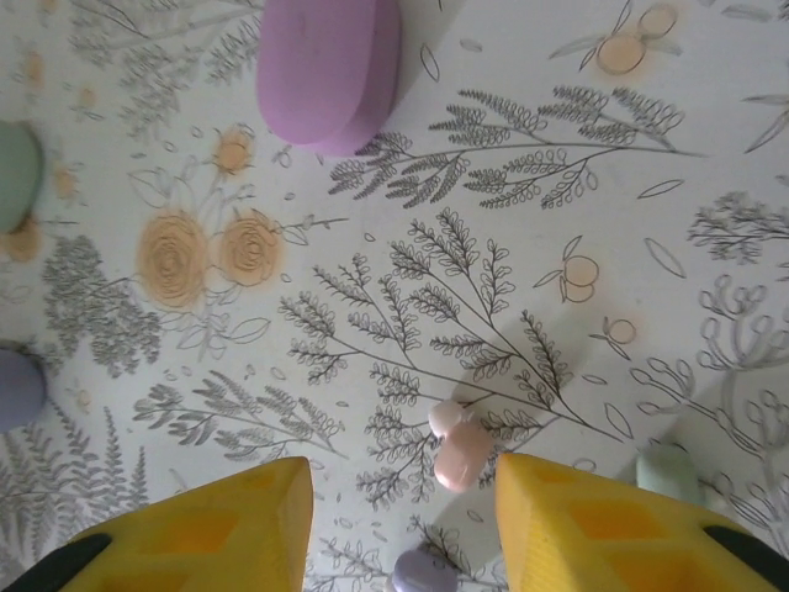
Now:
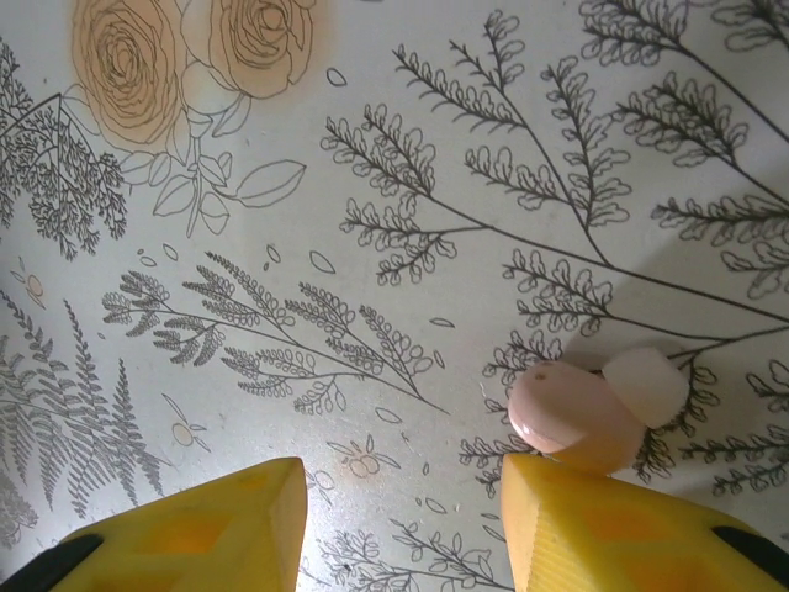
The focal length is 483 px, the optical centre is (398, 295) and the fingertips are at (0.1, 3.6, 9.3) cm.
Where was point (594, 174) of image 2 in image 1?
[404, 325]
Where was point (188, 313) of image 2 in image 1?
[194, 410]
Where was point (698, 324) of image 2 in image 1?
[456, 395]
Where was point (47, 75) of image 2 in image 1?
[119, 267]
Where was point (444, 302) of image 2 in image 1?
[342, 392]
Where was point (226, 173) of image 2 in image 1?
[225, 324]
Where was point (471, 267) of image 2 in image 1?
[354, 372]
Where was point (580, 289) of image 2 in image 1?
[405, 381]
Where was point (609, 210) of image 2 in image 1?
[412, 342]
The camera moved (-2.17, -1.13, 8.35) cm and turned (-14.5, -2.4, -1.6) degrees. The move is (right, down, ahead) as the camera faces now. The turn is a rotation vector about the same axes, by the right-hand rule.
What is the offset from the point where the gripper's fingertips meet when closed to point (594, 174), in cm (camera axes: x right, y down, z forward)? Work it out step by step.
In image 1: (404, 325)
Lens distortion: small
Corrected for the turn = (404, 325) rotated by (14.5, 2.4, 1.6) degrees = (426, 202)
Shift in x = 426 - 594 = -168 px
Pixels from centre = 426 - 398 = 28 px
Depth = (focal length · move right - pixels from centre · move ahead) / shift = (483 · (-2.17) - 28 · 8.35) / (-168) = (-1048.11 - 233.8) / (-168) = -1281.91 / (-168) = 7.6 cm
Right of the camera = (x - centre x) · depth / focal length = (594 - 398) · 7.6 / 483 = 3.1 cm
Down from the camera = (y - centre y) · depth / focal length = (174 - 295) · 7.6 / 483 = -1.9 cm
Offset = (right, down, depth) - fingertips = (3.1, -1.9, 7.6) - (0.1, 3.6, 9.3) = (3.0, -5.5, -1.7) cm
Between the fingers? no
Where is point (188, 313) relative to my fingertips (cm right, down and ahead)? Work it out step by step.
In image 1: (194, 410)
Lens distortion: small
Corrected for the turn = (194, 410) rotated by (14.5, 2.4, 1.6) degrees = (221, 280)
Shift in x = 221 - 188 = 33 px
Pixels from centre = 221 - 398 = -177 px
Depth = (focal length · move right - pixels from centre · move ahead) / shift = (483 · (-2.17) - (-177) · 8.35) / 33 = (-1048.11 - (-1477.95)) / 33 = 429.84 / 33 = 13.0 cm
Right of the camera = (x - centre x) · depth / focal length = (188 - 398) · 13.0 / 483 = -5.7 cm
Down from the camera = (y - centre y) · depth / focal length = (313 - 295) · 13.0 / 483 = 0.5 cm
Offset = (right, down, depth) - fingertips = (-5.7, 0.5, 13.0) - (0.1, 3.6, 9.3) = (-5.8, -3.1, 3.7) cm
Between the fingers? no
